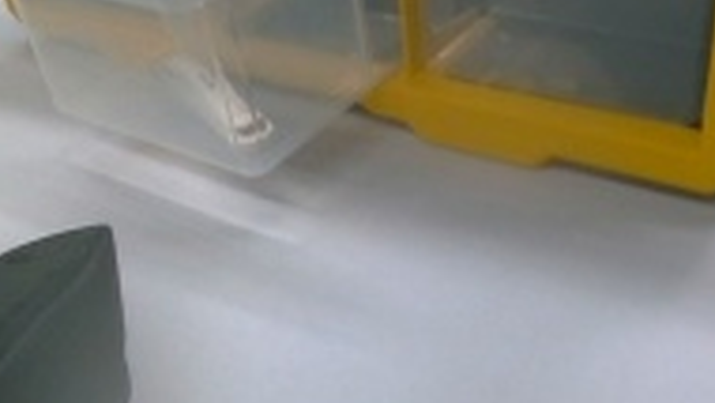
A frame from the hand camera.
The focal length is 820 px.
- How far away from the viewer does the surface at (28, 1) sit, in metres? Roughly is fine.
= 0.31
- Do you have the drawer in sight? Answer yes or no.
= yes
- What's the spatial distance between the surface at (321, 288) and the surface at (423, 47), in metres? Roughly is fine.
= 0.11
